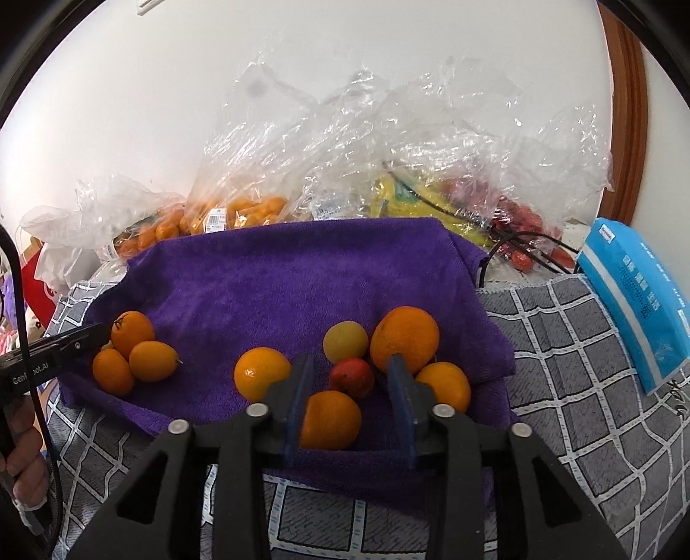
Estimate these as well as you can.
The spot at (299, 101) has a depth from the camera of 0.26 metres.
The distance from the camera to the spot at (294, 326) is 0.19 metres.
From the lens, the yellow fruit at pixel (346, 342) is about 0.15 metres away.
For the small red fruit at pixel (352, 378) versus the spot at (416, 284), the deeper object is the spot at (416, 284).
